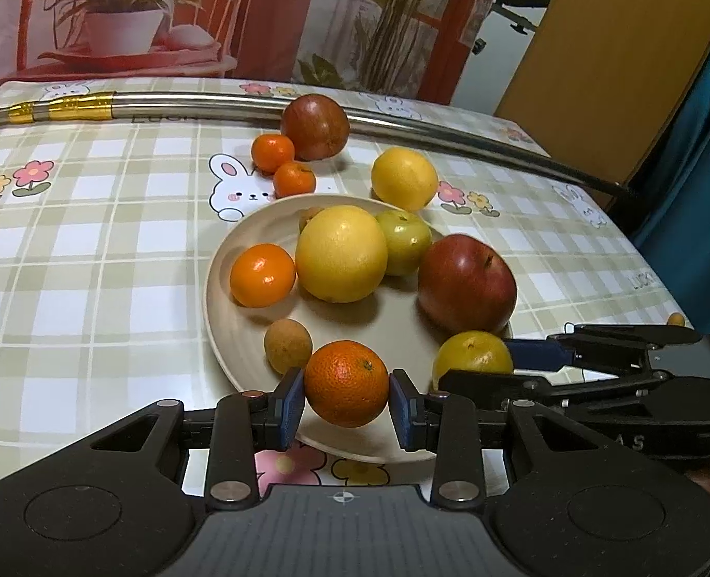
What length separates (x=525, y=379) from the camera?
0.509ft

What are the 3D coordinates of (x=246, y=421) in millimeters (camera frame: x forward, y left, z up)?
(92, 28, -34)

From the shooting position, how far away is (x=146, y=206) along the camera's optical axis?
255 mm

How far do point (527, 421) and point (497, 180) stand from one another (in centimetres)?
42.5

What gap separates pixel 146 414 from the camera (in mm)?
89

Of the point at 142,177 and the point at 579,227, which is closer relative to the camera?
the point at 142,177

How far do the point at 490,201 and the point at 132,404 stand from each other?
38.9cm

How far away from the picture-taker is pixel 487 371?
7.21 inches

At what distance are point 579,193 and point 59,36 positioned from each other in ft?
2.962

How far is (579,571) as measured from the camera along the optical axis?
37mm

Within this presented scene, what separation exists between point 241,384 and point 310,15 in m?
0.666

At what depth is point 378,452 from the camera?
7.01 inches

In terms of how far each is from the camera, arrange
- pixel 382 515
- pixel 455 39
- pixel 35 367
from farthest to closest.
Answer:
pixel 455 39 → pixel 35 367 → pixel 382 515

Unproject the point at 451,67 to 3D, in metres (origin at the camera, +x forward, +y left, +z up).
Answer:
(0.739, -0.216, 0.488)

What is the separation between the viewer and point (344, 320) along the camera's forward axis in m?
0.238

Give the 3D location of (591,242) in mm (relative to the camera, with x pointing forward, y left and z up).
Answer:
(433, -307, 58)

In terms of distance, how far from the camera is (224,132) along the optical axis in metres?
0.349

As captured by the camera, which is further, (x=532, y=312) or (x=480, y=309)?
(x=532, y=312)

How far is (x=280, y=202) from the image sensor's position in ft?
0.844

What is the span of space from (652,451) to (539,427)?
0.198ft

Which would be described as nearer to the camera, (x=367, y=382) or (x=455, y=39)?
(x=367, y=382)

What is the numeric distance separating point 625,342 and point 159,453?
0.710 ft

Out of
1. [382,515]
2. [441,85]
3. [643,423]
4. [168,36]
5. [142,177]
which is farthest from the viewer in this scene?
[441,85]
